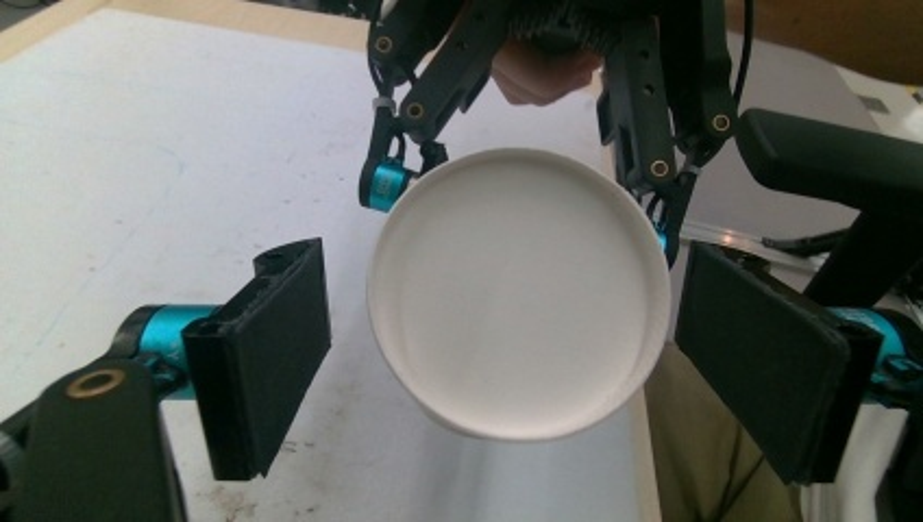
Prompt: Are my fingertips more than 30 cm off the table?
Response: nope

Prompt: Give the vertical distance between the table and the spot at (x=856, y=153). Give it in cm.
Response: 5.7 cm

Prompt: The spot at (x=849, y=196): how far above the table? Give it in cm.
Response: 4.0 cm

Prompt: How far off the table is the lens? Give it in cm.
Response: 22.7 cm

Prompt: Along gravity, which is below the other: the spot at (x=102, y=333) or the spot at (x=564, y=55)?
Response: the spot at (x=102, y=333)

